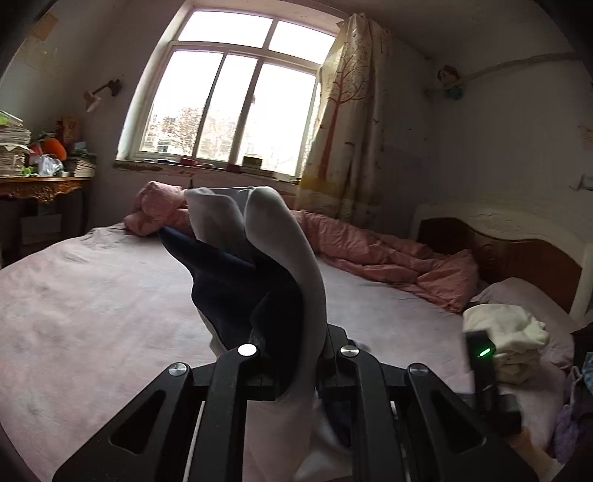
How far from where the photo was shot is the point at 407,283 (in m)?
0.90

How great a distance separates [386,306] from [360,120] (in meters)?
1.11

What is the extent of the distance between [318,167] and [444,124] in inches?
48.33

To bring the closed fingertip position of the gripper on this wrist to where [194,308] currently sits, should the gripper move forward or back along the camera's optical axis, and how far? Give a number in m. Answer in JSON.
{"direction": "forward", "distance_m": 0.318}

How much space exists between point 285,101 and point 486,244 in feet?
5.39

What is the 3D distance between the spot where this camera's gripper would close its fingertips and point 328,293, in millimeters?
608

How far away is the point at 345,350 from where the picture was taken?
0.08 meters

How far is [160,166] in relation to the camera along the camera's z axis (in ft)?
3.76

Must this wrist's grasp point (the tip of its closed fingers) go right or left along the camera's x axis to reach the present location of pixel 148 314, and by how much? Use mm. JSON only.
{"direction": "left", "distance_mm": 290}

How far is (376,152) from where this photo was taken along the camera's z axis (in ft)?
4.28

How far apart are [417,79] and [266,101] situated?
1382mm

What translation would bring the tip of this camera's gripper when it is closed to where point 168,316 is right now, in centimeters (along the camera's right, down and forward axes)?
(-24.9, 10.1, 25.6)

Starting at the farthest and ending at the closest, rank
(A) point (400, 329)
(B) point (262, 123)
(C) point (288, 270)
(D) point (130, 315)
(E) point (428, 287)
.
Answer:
(B) point (262, 123), (E) point (428, 287), (A) point (400, 329), (D) point (130, 315), (C) point (288, 270)

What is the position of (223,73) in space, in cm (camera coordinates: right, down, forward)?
(-51.1, -125.2, 123.0)

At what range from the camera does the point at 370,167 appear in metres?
1.30

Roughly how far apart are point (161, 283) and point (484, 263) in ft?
5.02

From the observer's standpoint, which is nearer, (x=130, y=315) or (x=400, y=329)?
(x=130, y=315)

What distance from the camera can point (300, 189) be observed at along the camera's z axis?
1335mm

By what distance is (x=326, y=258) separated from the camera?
1113mm

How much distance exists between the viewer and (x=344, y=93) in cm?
117.1

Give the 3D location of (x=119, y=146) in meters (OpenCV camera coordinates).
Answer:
(-1.135, -0.657, 1.045)

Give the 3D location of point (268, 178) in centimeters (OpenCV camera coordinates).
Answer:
(-16.0, -42.6, 134.3)

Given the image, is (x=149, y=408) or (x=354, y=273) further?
(x=354, y=273)

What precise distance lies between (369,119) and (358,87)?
228mm

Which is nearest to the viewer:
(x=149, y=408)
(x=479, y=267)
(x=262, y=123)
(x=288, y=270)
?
(x=149, y=408)

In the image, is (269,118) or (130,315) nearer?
(130,315)

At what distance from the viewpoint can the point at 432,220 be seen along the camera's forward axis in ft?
4.80
